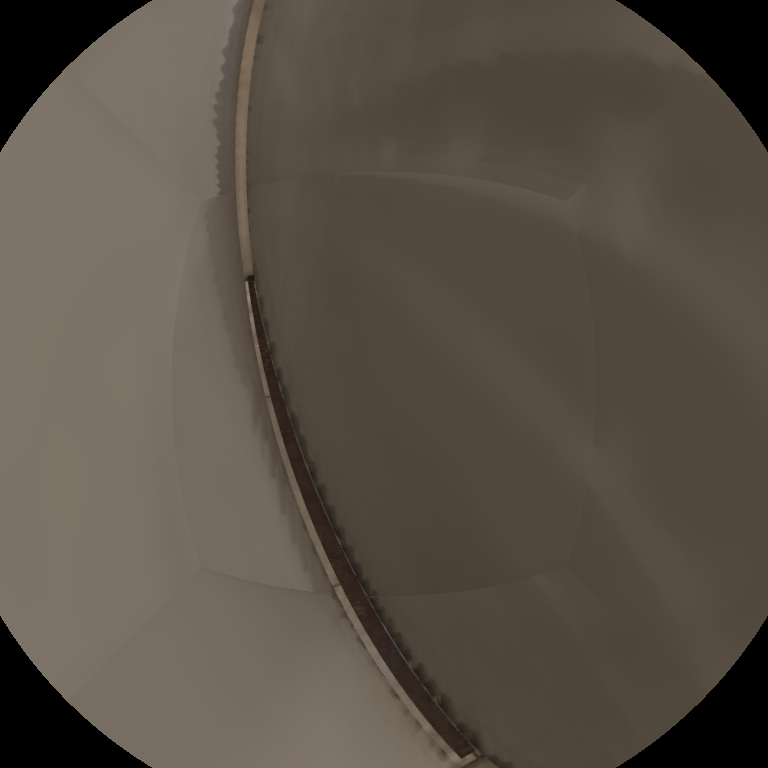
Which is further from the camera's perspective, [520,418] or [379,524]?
[379,524]

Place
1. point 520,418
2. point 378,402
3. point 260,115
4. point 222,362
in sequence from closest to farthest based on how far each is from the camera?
point 520,418, point 378,402, point 222,362, point 260,115

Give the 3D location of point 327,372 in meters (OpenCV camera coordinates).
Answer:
(-0.055, -0.011, 0.261)

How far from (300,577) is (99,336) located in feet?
0.989

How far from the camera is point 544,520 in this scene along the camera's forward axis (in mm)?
64

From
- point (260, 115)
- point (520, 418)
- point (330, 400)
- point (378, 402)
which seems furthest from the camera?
point (260, 115)

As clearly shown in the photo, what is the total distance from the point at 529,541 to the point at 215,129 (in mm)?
584

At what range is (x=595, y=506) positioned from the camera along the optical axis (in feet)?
0.157

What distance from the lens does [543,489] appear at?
64mm

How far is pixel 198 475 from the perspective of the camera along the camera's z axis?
0.296 ft

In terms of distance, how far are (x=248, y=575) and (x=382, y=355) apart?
0.130m

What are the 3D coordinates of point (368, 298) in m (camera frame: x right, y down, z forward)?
(-0.008, -0.044, 0.135)

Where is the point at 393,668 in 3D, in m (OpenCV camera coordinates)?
(0.031, 0.919, 0.524)

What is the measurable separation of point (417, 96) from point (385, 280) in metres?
0.081

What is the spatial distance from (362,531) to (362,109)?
0.440m

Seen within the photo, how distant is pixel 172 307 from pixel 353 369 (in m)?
0.122

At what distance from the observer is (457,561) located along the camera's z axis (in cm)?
11.9

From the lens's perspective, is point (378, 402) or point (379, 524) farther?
point (379, 524)

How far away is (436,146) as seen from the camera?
0.061 m

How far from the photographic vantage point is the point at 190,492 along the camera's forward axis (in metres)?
0.076

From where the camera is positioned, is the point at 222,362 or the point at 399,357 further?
the point at 222,362

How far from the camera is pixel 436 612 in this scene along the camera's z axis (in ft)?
0.560

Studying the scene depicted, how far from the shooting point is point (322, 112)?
11.8 cm
